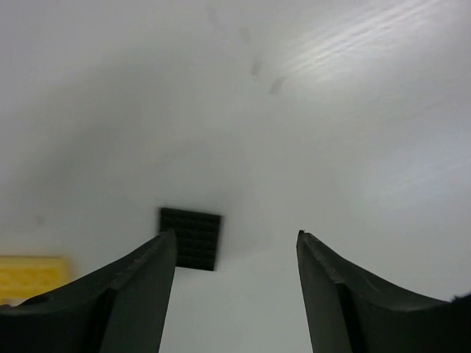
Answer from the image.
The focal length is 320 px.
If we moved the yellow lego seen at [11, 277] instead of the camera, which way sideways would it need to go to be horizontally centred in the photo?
right

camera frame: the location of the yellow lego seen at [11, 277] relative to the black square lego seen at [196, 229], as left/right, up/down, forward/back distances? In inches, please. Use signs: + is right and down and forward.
-5.7, +1.5, +0.1

